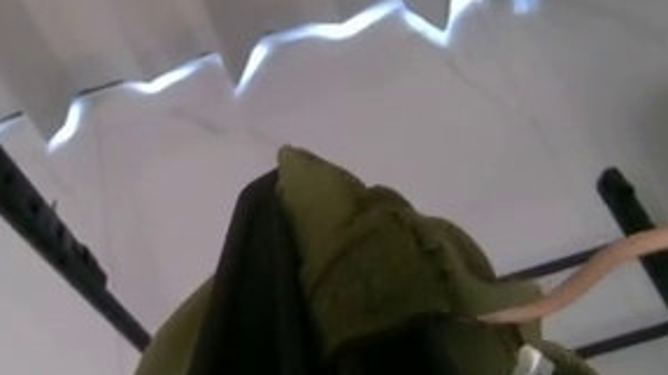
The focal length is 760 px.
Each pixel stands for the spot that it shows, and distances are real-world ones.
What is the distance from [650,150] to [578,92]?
0.553ft

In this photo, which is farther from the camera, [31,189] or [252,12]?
[252,12]

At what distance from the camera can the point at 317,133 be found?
4.781 ft

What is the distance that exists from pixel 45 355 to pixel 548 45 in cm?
110.6

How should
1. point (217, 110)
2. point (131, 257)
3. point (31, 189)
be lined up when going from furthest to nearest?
point (217, 110)
point (131, 257)
point (31, 189)

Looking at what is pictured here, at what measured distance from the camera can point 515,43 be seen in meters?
1.518

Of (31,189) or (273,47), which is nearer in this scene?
(31,189)

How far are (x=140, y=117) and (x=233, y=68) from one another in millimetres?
228

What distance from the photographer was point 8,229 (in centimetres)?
144.3

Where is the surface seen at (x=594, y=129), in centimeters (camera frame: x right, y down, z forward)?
(45.1, -10.1, 138.7)

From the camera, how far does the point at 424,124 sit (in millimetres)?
1442

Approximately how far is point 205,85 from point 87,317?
0.548 meters

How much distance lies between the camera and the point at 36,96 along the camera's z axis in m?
1.457

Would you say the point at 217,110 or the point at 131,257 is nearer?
the point at 131,257

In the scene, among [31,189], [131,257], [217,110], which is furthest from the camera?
[217,110]

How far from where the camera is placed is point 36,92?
4.765 ft

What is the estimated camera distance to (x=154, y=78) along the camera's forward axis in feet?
5.128

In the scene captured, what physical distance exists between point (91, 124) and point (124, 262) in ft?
1.172

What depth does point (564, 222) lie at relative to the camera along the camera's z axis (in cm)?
129.5

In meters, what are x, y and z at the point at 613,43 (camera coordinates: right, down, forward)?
(0.515, -0.268, 1.484)

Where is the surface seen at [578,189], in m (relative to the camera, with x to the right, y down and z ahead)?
(0.406, 0.005, 1.323)

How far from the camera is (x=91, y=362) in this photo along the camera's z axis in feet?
4.149

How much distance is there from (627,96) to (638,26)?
171 mm
